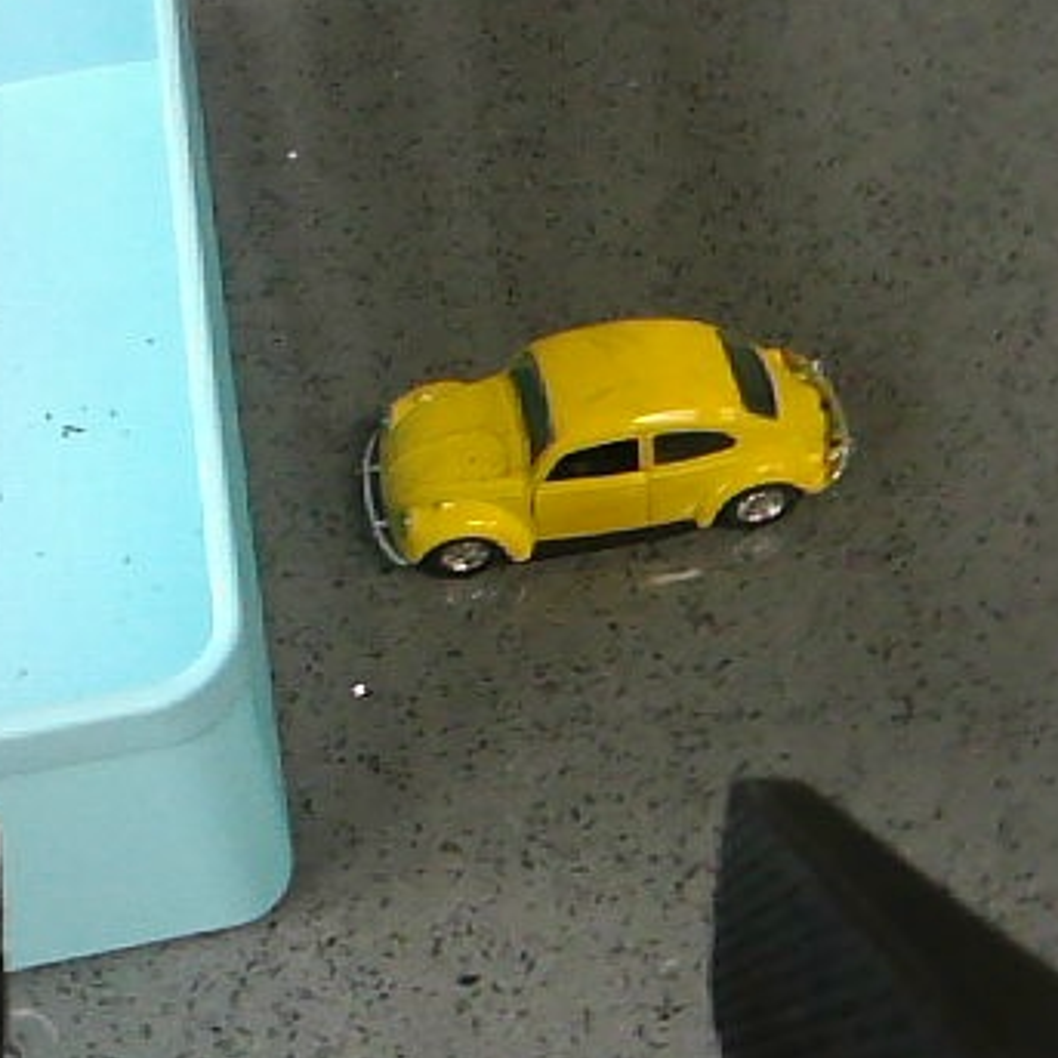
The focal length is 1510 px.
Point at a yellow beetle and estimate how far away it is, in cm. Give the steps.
Location: (627, 424)
Endpoints: (361, 479), (835, 397)
Span in the image = √((835 - 361)² + (479 - 397)²) = 481 px
Physical span ≈ 11.3 cm
Distance = focal length · physical span / span in the image = 1510 · 11.3 / 481 = 35.5 cm
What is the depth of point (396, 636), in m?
0.351
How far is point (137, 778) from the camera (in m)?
0.242
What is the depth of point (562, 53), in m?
0.473
